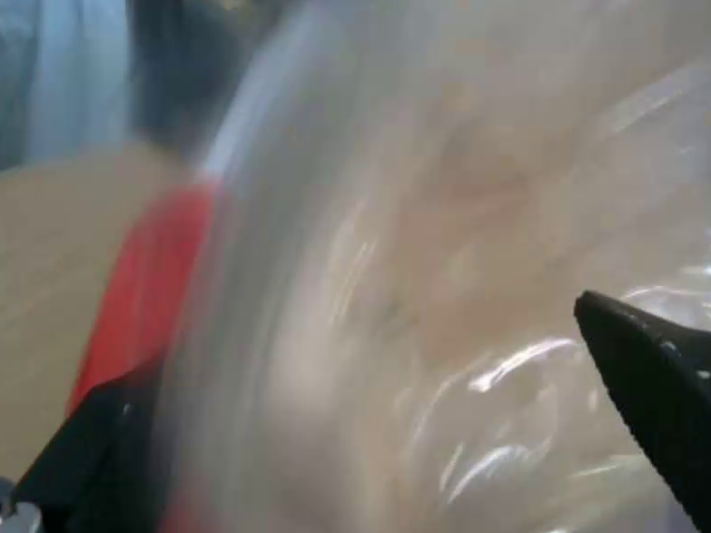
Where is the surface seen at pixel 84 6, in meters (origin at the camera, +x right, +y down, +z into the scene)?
(-0.445, -0.320, 0.723)

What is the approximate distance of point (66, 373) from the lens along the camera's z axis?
0.359 m

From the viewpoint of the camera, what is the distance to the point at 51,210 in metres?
0.483

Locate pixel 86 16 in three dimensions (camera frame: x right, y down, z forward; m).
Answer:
(-0.445, -0.310, 0.728)

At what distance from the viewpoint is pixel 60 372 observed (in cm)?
35.8

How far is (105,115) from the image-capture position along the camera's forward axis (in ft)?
2.652

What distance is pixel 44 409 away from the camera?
0.334m

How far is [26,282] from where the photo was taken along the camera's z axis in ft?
1.337

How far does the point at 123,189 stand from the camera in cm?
54.9

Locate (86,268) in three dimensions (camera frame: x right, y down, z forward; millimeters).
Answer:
(-273, 1, 443)

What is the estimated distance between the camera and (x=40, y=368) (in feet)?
1.165

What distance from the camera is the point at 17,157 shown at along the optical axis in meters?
0.763
